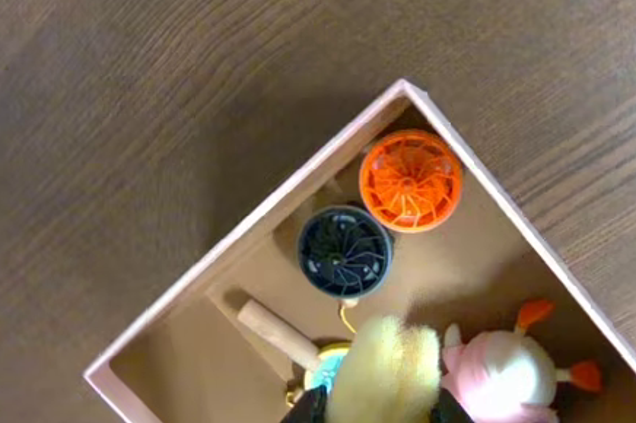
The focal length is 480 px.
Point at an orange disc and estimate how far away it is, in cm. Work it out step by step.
Location: (412, 169)
Endpoints: (359, 180), (461, 180)
Size in pixels = 461 − 359 = 102 px
True size ≈ 5.1 cm
Depth = focal length × true size ÷ size in pixels = 480 × 5.1 ÷ 102 = 24.0 cm
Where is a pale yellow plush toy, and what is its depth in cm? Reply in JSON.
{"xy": [385, 393], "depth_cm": 8.6}
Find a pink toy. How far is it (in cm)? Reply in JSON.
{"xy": [502, 377], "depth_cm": 23.0}
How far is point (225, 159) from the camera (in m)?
0.277
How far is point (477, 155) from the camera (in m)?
0.253
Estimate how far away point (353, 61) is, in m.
0.251
